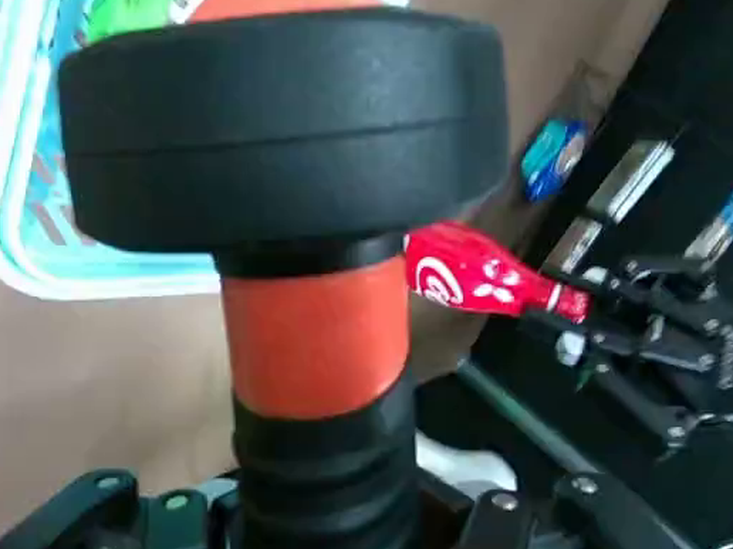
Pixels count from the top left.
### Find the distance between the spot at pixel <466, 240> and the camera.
approximately 38.3 centimeters

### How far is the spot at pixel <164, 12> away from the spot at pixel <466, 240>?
approximately 32.5 centimeters

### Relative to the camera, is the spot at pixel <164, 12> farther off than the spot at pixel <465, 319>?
no

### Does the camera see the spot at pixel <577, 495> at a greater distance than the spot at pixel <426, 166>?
yes

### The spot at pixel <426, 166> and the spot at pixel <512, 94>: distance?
approximately 93.7 centimeters

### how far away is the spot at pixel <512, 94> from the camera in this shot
approximately 93.0 centimeters

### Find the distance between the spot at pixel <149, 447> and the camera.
approximately 80.5 centimeters

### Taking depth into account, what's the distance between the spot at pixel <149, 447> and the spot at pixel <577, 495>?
approximately 80.9 centimeters

